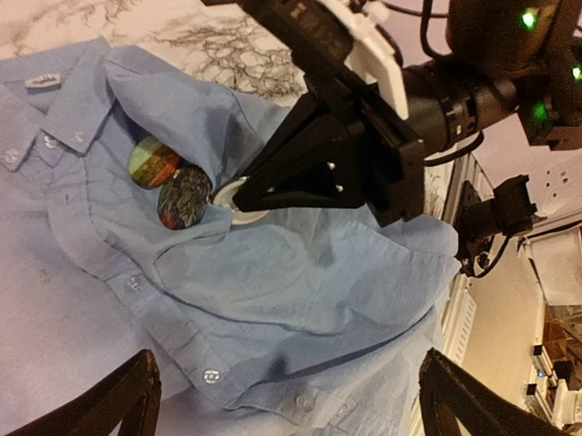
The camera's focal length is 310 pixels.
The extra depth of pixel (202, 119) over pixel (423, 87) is 3.3 centimetres.
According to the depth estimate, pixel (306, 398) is 17.4 centimetres from the camera.
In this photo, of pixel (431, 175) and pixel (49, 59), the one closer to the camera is pixel (49, 59).
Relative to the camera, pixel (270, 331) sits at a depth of 22.6 centimetres.
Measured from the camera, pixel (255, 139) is 22.1 centimetres away.
